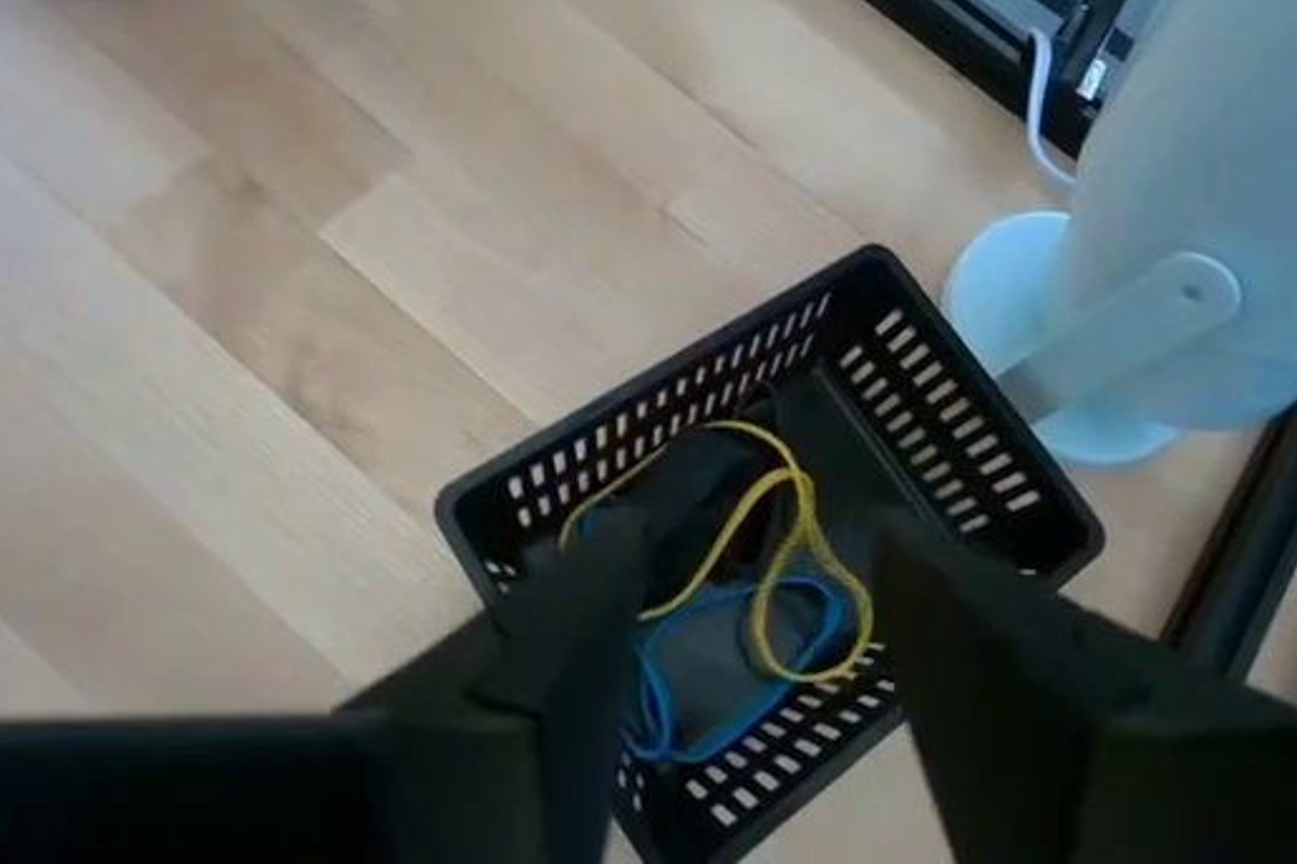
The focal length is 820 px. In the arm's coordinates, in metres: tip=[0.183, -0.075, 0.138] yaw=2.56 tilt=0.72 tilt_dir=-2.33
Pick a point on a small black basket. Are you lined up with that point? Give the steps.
Small black basket: pixel (852, 336)
Going straight down, the gripper lands at: (646, 636)
Error right in the image ≈ 0.065 m
Error up in the image ≈ 0.098 m
Image right, in the arm's axes = (cos(yaw), sin(yaw)) = (cos(2.56), sin(2.56)) = (-0.836, 0.549)
Image up, in the arm's axes = (-sin(yaw), cos(yaw)) = (-0.549, -0.836)
Move = error right × image right + error up × image up = 0.065 × (-0.836, 0.549) + 0.098 × (-0.549, -0.836) = (-0.108, -0.046) m
New position = tip + move = (0.183, -0.075) + (-0.108, -0.046) = (0.075, -0.121) m
Distance to move = √((-0.108)² + (-0.046)²) = 0.117 m
Lined up (within 0.02 m)? 0.117 ≥ 0.02, so no
